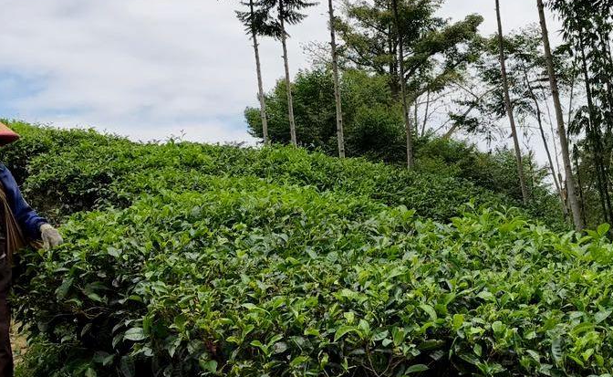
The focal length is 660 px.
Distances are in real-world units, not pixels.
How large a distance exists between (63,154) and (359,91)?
20.2m

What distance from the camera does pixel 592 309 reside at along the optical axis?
2.39 meters

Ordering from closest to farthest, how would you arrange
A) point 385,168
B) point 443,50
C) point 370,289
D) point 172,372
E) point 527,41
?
point 370,289 < point 172,372 < point 385,168 < point 527,41 < point 443,50

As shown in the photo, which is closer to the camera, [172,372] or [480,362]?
[480,362]

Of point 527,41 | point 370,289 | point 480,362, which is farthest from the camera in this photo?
point 527,41

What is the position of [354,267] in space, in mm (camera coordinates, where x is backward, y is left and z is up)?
(-2794, -207, -338)

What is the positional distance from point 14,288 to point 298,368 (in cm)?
235

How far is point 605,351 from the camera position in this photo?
6.93ft

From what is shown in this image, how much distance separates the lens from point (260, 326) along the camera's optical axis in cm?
240

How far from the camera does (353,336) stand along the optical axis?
2.24m

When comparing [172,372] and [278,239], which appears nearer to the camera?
[172,372]

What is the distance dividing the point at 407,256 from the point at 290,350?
79 cm

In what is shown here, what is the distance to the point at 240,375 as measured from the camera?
233cm

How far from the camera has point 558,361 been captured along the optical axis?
6.63ft

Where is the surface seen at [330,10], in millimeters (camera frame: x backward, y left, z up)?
(-20805, -797, 5539)

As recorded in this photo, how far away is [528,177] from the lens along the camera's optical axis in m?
26.7

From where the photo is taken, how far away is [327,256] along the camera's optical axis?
10.1 ft

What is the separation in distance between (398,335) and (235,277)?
1081 mm

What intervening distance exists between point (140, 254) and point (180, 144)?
679cm

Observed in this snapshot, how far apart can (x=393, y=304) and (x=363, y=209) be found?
2.38m

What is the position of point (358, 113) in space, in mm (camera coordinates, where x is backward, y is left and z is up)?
(-26363, -2098, 2966)

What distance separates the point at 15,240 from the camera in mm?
3783

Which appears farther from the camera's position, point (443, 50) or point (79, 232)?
point (443, 50)
